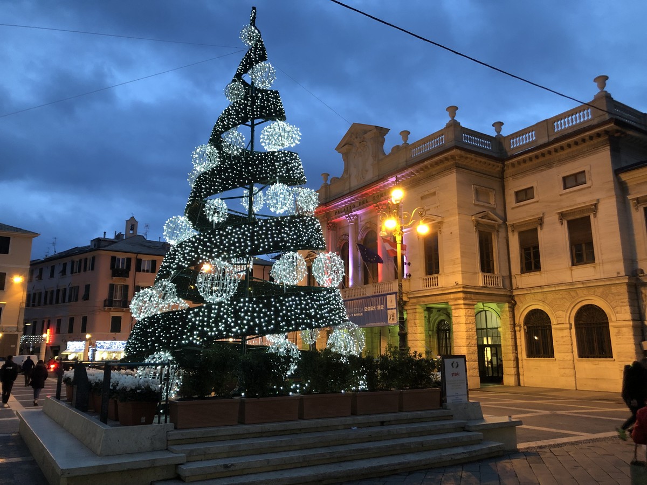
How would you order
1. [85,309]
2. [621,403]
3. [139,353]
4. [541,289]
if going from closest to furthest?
[139,353]
[621,403]
[541,289]
[85,309]

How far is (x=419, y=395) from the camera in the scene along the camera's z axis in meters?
9.18

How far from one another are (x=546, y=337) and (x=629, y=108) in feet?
37.1

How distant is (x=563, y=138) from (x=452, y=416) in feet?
58.9

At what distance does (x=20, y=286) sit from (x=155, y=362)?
39501 mm

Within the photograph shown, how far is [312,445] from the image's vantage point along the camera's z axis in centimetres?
727

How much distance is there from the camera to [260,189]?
42.3ft

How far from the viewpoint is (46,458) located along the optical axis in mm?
6789

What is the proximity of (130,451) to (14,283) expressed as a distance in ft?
130

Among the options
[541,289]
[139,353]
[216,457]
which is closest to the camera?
[216,457]

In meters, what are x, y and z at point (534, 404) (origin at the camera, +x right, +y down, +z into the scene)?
(6.99, 5.39, 16.50)

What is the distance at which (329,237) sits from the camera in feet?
112

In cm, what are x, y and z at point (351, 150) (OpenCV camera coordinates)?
(188, -615, 3309)

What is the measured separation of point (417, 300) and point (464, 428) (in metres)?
17.2

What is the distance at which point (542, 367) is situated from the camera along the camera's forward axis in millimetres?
23297

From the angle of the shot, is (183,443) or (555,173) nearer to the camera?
(183,443)

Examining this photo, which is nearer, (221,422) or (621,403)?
(221,422)

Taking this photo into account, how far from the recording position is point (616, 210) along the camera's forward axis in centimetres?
2116

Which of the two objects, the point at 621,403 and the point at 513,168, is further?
the point at 513,168

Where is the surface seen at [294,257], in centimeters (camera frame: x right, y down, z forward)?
(-72, 36, 1212)

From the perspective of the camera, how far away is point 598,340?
70.2ft

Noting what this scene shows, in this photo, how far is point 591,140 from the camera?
2220 cm

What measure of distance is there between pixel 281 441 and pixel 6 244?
137 ft
